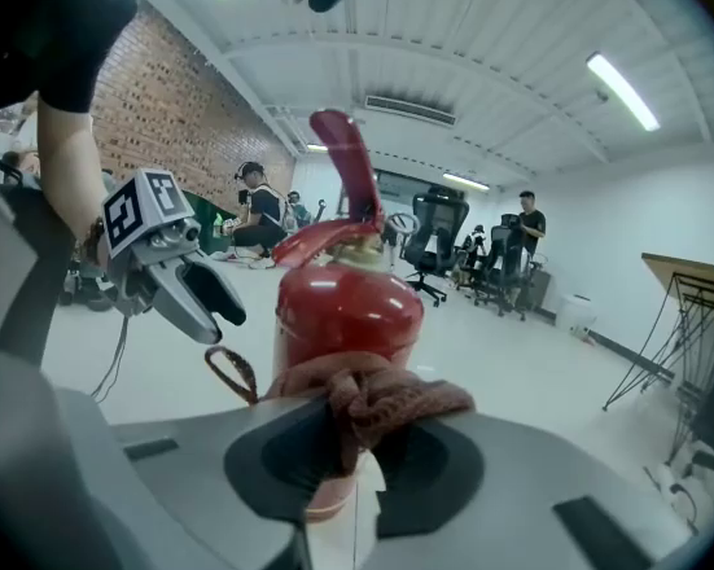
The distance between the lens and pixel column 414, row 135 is 327.5 centimeters.
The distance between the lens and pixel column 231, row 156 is 242.9 centimeters.
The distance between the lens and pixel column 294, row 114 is 293.5 centimeters.
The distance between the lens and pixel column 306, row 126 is 347.1 centimeters.
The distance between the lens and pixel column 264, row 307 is 99.7 centimeters.
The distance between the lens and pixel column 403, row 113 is 233.3 centimeters.
